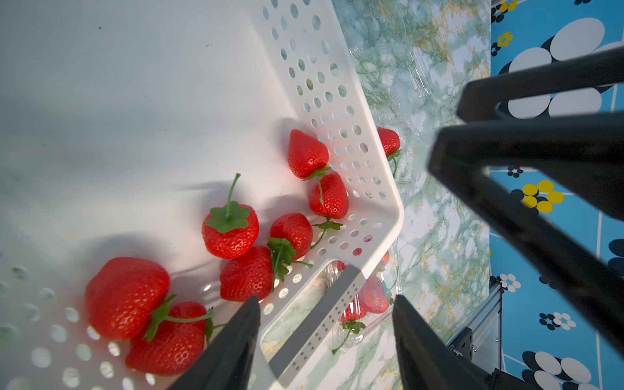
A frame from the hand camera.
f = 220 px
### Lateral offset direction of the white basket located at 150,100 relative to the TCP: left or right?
left

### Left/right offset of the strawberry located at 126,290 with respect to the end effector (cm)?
left 11.7 centimeters

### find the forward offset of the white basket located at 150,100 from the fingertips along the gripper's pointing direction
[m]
approx. 0.098 meters

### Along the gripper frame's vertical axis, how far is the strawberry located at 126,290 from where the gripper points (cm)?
down 2.4 centimeters

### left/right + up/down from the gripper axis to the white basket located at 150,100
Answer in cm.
left 12.0 centimeters, then up 6.8 centimeters

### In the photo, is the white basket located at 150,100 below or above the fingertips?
above

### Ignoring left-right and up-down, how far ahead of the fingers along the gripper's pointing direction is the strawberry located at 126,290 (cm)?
approx. 2.7 centimeters

